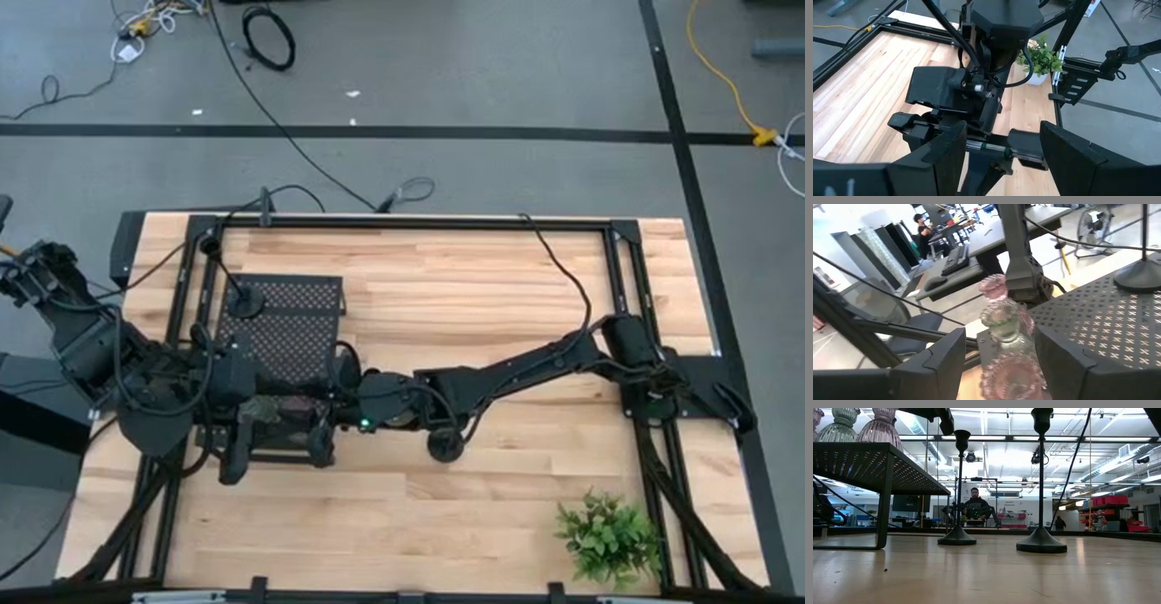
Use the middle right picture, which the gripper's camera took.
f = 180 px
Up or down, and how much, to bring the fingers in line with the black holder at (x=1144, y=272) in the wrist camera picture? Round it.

up: 1 cm

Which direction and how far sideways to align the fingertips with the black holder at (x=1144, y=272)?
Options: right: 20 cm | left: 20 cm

right: 20 cm

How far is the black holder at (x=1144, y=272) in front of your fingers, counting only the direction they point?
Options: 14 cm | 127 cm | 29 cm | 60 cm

14 cm

